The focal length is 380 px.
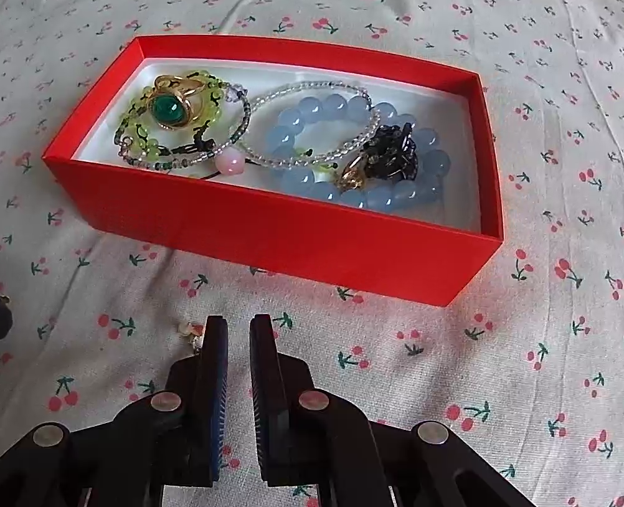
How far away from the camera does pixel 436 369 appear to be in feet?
0.476

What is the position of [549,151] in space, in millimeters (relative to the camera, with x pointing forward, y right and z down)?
(198, 149, -58)

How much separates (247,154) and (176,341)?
0.083m

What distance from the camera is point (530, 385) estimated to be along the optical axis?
140 millimetres

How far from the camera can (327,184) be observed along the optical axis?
5.48 inches

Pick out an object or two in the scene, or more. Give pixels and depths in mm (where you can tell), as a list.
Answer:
- blue bead bracelet (301, 121)
- red box (287, 238): 139 mm
- green-stone ring (172, 109)

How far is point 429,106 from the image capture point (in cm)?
16.1

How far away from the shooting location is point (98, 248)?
0.167 metres

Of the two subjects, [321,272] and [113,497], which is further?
[321,272]

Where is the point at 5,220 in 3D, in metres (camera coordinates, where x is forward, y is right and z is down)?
(0.168, -0.174, -0.017)

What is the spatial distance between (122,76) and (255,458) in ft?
0.616

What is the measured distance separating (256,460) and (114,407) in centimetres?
6.2

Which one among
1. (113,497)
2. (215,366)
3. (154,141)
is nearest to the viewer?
(113,497)

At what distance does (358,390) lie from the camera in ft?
0.470

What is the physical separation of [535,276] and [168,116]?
185mm

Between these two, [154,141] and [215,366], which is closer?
[215,366]

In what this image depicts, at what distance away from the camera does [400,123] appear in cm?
15.4

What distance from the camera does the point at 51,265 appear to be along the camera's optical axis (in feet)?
0.523
